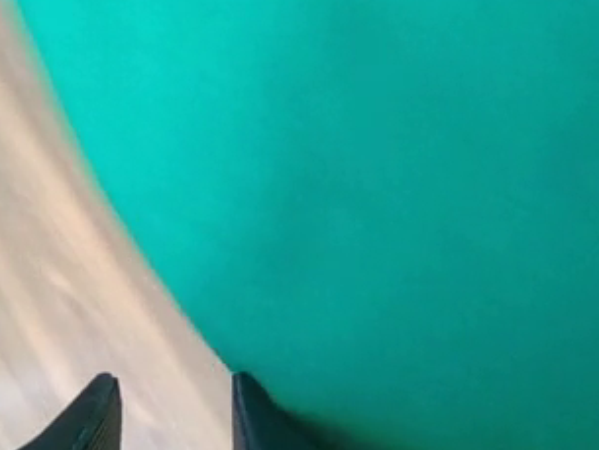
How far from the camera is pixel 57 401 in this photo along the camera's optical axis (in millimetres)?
250

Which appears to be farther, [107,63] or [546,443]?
[107,63]

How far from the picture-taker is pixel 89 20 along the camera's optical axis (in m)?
0.163

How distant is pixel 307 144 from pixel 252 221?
2.3 cm

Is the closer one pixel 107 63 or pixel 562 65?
pixel 562 65

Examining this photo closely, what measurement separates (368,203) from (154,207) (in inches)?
2.34

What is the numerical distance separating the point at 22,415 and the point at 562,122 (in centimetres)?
24.0

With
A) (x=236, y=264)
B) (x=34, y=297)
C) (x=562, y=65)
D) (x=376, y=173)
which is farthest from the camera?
(x=34, y=297)

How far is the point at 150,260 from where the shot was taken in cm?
17.6

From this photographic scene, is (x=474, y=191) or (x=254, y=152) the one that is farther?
(x=254, y=152)

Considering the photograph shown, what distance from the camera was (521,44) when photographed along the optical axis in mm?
100

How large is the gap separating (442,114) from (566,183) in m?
0.020

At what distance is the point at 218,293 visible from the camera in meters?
0.162

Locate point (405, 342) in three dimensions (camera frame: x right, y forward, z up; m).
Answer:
(0.017, 0.129, -0.019)

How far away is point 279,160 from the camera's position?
13.9 centimetres

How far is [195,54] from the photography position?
0.144 m

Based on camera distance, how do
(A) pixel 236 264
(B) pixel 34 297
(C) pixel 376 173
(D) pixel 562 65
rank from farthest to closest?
(B) pixel 34 297, (A) pixel 236 264, (C) pixel 376 173, (D) pixel 562 65

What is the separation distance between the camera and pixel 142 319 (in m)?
0.192

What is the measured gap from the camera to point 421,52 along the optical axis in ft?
0.363

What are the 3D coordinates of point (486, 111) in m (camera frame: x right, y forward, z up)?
(0.024, 0.106, 0.015)

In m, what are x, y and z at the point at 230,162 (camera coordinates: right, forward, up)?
(-0.013, 0.148, 0.012)

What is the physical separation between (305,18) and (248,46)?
0.047 ft

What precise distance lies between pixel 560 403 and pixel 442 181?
0.035m
